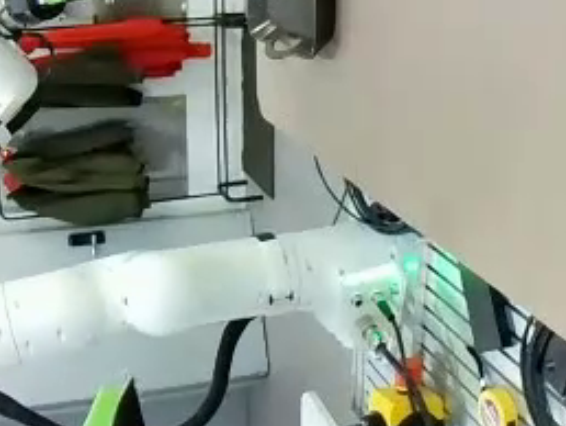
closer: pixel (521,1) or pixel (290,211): Pixel (521,1)
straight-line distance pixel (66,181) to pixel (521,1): 13 feet
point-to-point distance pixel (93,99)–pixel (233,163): 3 feet
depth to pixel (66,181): 14 feet
